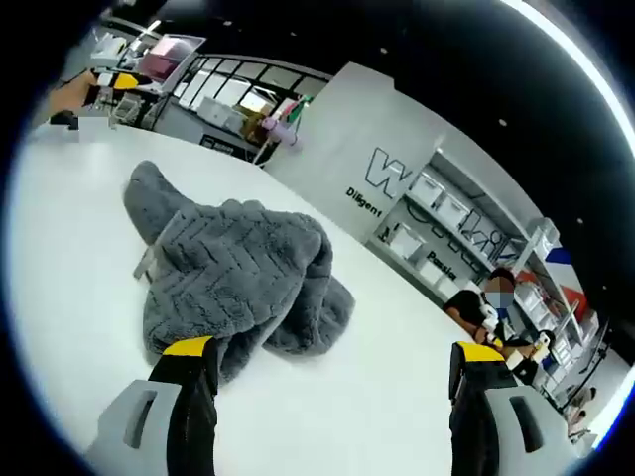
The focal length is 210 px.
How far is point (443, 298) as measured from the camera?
1.843m

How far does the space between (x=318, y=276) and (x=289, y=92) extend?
4.397 metres

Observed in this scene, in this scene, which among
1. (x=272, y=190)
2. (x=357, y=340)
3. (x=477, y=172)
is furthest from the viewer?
(x=477, y=172)

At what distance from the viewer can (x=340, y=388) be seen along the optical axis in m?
0.178

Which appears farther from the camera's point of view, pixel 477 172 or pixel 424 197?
pixel 477 172

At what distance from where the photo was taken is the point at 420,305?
0.670m

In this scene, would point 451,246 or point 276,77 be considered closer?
point 451,246

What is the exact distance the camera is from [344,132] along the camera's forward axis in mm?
2467

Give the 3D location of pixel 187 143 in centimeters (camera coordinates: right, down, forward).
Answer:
(-51.8, -38.0, 56.3)

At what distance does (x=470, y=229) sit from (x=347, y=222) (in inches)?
64.87

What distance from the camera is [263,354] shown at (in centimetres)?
16.3

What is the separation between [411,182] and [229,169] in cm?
166.0

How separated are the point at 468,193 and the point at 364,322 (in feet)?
8.210

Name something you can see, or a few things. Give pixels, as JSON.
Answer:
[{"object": "towel", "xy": [238, 273]}]

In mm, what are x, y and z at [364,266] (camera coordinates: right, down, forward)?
(108, 57, 638)

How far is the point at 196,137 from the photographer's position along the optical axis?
165.1cm

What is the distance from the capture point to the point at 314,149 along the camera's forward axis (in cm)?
255.9

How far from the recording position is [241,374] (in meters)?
0.131
